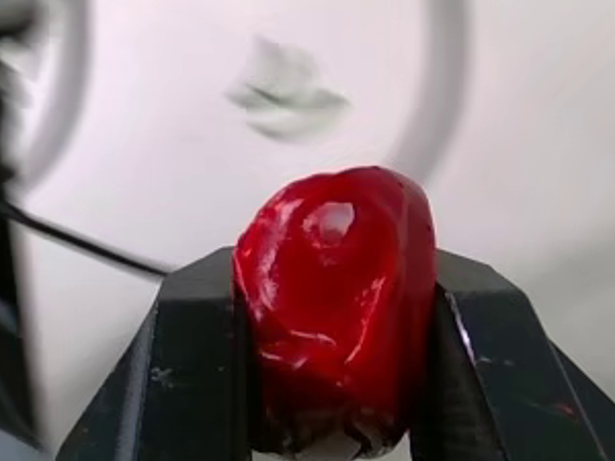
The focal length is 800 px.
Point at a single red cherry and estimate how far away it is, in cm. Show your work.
Position in the image: (331, 302)
Endpoints: (324, 175), (360, 457)
Span in the image = √((360 - 324)² + (457 - 175)²) = 284 px
Actual span ≈ 2.7 cm
Depth = focal length × actual span / span in the image = 800 × 2.7 / 284 = 7.6 cm
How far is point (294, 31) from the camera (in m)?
0.44
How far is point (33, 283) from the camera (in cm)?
43.4
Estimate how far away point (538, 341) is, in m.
0.07
